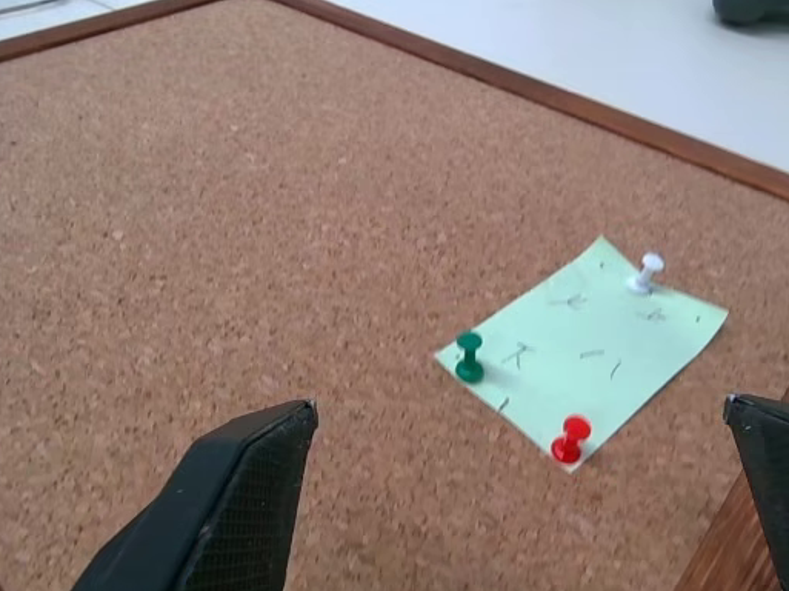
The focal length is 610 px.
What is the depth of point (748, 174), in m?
0.239
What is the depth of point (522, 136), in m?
0.254
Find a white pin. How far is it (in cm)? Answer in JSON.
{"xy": [646, 273], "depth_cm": 18.6}
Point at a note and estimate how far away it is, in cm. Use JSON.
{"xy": [585, 353], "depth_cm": 17.1}
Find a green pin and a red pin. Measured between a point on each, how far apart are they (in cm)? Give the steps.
Green pin: pixel (469, 357), depth ≈ 15.8 cm
Red pin: pixel (569, 440), depth ≈ 14.6 cm
Offset in the image plane ≈ 3.1 cm
Depth offset = 15.8 − 14.6 = 1.2 cm
Straight-line distance = √(offset in the image plane² + depth offset²) = √(3.1² + 1.2²) = 3.3 cm
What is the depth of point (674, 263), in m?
0.201
